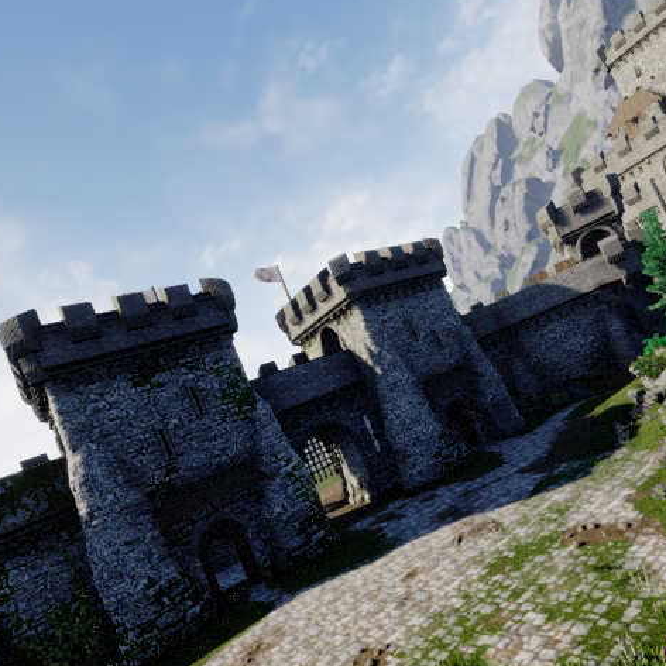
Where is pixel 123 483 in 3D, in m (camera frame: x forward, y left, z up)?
(21.59, 10.22, -7.40)

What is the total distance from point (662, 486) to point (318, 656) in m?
11.9

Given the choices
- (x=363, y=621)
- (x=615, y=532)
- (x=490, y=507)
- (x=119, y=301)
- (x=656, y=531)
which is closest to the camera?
(x=656, y=531)

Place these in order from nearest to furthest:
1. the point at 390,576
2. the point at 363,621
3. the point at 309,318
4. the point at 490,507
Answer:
the point at 363,621 → the point at 390,576 → the point at 490,507 → the point at 309,318

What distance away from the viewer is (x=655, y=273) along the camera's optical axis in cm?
3351

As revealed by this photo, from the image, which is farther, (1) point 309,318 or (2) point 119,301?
(1) point 309,318

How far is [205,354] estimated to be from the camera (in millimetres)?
26354

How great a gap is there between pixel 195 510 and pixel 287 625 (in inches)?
328

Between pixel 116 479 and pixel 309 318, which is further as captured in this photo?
pixel 309 318

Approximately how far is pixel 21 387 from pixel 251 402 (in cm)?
1389

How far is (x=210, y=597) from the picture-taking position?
21.7 m

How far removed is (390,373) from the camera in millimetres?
32287

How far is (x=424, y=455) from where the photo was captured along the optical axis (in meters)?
30.7

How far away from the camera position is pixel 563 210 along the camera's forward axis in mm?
43375

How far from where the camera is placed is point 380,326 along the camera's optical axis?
3366 cm

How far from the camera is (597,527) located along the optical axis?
13.6 m

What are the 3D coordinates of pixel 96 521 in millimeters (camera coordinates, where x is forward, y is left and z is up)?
(20431, 10984, -8819)

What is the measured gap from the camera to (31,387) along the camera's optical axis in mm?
23297

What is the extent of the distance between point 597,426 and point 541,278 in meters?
21.0

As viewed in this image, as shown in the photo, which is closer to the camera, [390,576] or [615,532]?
[615,532]

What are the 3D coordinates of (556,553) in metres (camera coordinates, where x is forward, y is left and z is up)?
(13.11, -6.85, -6.79)

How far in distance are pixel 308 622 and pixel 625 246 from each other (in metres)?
38.5

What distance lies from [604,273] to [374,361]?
21.7 metres
